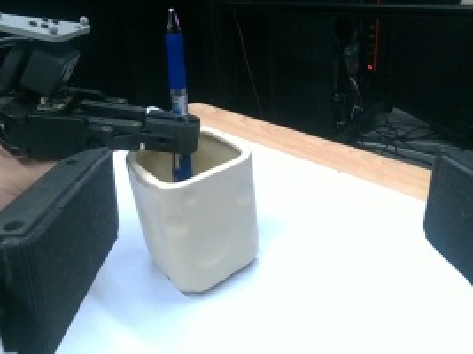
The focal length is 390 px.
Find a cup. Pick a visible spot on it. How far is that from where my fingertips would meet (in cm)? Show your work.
Where the fingertips would meet: at (259, 165), depth ≈ 11.2 cm
Cup: at (195, 215), depth ≈ 27.7 cm
Ahead = object depth - fingertip depth = 27.7 - 11.2 = 16.5 cm
Right of the fingertips ≈ -3.2 cm
Down from the fingertips ≈ 4.5 cm
Total distance = √(ahead² + right² + down²) = √(16.5² + (-3.2)² + 4.5²) = 17.4 cm
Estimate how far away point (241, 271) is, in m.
0.334
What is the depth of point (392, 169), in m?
0.496
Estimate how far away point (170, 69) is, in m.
0.271
